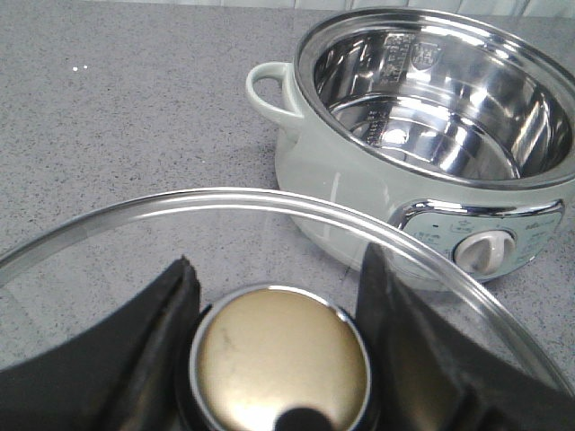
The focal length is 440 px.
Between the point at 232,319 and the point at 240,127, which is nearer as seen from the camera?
the point at 232,319

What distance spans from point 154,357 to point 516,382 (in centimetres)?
6.3

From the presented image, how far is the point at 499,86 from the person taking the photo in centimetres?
41.2

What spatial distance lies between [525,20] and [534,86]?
1.576 ft

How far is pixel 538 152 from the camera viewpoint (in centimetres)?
36.8

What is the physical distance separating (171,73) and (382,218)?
0.366 meters

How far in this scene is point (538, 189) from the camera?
0.895 feet

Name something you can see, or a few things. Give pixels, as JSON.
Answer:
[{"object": "glass lid", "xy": [225, 201]}]

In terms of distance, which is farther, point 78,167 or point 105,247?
point 78,167

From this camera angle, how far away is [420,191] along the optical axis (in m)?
0.274

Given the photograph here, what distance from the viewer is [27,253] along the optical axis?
0.499 feet

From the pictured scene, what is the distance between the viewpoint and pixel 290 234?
1.276 ft

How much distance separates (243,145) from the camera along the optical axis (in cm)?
46.9

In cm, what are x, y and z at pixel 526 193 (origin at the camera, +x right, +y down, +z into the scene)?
(14.5, -0.1, 27.2)

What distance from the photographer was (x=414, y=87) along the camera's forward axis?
17.73 inches

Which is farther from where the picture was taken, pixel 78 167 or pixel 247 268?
pixel 78 167

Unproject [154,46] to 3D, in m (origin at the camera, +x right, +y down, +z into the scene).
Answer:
(-0.176, -0.198, 0.587)

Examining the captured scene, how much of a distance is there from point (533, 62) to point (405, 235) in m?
0.286
